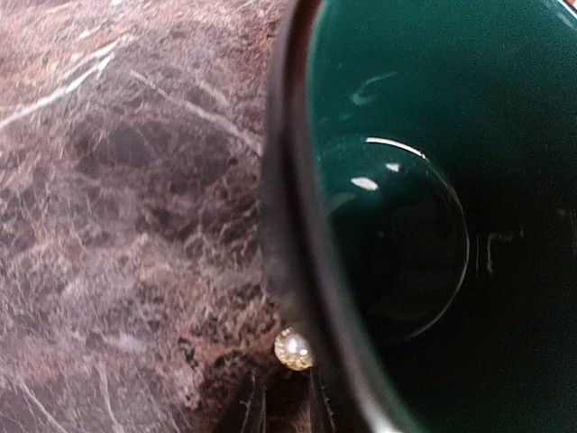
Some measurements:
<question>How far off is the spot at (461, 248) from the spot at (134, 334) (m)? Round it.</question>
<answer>0.12m</answer>
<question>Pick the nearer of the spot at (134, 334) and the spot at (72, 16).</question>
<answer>The spot at (134, 334)</answer>
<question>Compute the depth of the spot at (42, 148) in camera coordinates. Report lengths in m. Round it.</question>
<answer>0.10m</answer>
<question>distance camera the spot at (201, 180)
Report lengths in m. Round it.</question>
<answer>0.11m</answer>
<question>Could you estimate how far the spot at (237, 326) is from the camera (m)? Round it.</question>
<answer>0.10m</answer>
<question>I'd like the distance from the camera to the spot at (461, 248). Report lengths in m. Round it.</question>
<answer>0.10m</answer>
